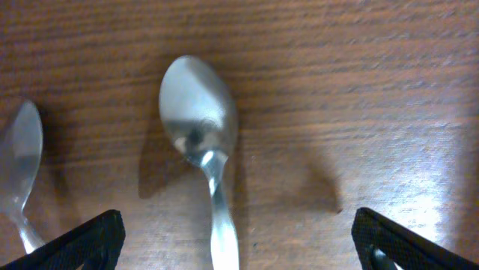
**Which side should I shove the metal handle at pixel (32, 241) from, left or right, so it slides out of the frame across the more distant side edge?**
Left

**Seen from the wrist camera, if the gripper carried a box over to the metal handle, which way would the gripper move, left or right?**
Left

